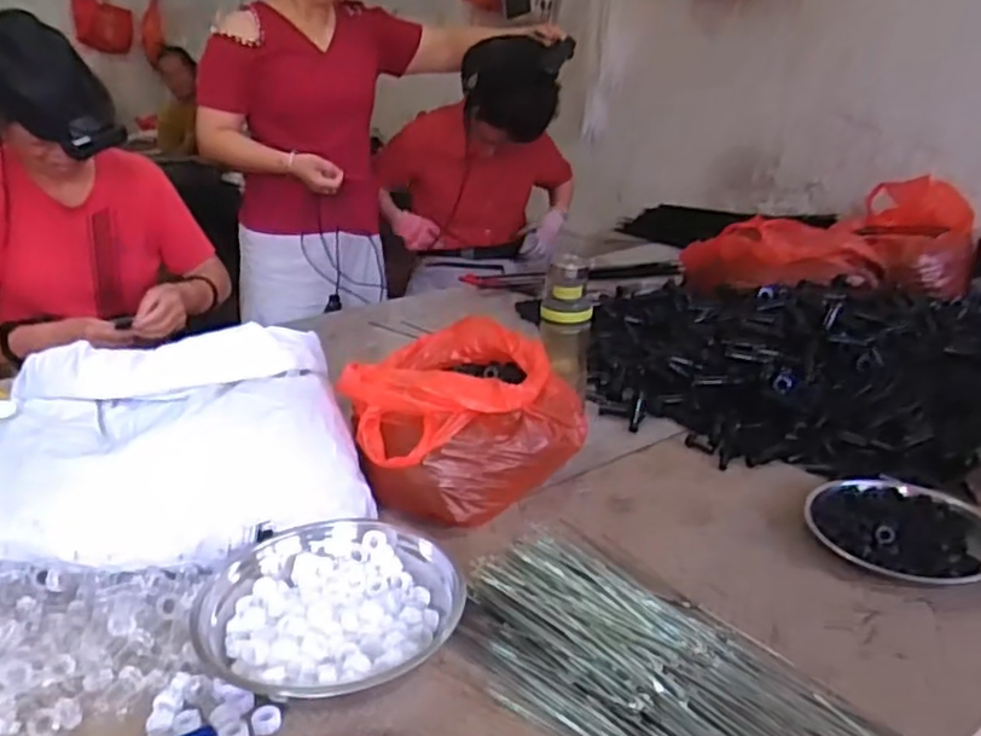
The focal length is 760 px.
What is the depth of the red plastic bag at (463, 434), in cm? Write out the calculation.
Endpoints: (370, 485), (582, 398)
Actual size ≈ 28.0 cm
Apparent size = √((582 - 370)² + (485 - 398)²) = 229 px
Distance = focal length · actual size / apparent size = 760 · 28.0 / 229 = 92.9 cm
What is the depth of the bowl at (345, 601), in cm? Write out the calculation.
Endpoints: (195, 649), (459, 575)
Actual size ≈ 23.7 cm
Apparent size = √((459 - 195)² + (649 - 575)²) = 274 px
Distance = focal length · actual size / apparent size = 760 · 23.7 / 274 = 65.7 cm
